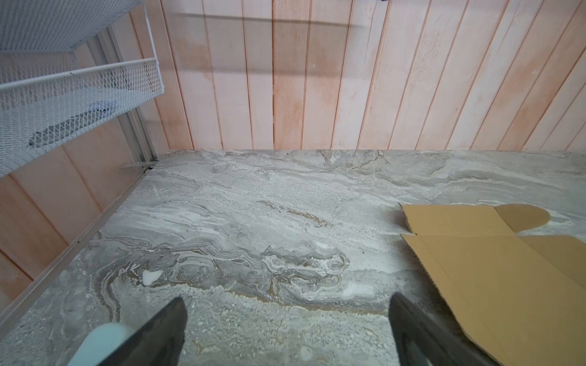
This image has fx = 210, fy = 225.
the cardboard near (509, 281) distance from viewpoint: 23.1 cm
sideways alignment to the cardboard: Right by 25.1 cm
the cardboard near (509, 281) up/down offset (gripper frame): Down by 10.5 cm
